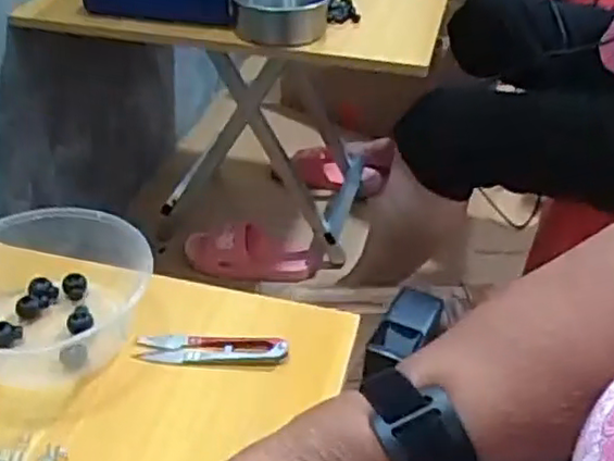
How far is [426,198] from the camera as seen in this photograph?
3.161 ft

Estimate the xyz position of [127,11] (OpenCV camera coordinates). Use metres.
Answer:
(-0.248, -0.304, 0.973)

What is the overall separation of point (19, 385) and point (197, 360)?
0.378ft

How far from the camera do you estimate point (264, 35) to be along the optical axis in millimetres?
953

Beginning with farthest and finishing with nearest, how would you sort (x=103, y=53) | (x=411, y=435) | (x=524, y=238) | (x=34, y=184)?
(x=524, y=238)
(x=103, y=53)
(x=34, y=184)
(x=411, y=435)

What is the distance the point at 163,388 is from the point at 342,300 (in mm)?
491

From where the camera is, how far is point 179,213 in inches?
54.69

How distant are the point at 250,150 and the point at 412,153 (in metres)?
0.72

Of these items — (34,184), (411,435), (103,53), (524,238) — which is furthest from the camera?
(524,238)

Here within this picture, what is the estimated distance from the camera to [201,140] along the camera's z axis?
71.22 inches

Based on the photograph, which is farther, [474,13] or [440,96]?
[474,13]

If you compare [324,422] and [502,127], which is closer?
[324,422]

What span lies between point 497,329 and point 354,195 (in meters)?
1.20

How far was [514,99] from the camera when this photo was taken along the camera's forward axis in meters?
0.93

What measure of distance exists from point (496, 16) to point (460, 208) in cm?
55.2

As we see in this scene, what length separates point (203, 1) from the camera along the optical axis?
3.059 ft

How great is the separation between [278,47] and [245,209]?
1.866 ft

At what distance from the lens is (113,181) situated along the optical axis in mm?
1430

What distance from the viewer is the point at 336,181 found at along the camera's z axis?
153.4 cm

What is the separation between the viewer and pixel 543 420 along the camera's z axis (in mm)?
326

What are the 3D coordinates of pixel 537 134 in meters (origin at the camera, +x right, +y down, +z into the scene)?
(0.296, -0.125, 0.944)

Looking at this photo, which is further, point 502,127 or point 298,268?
point 298,268

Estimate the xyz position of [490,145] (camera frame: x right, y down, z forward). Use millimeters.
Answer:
(237, -111, 944)
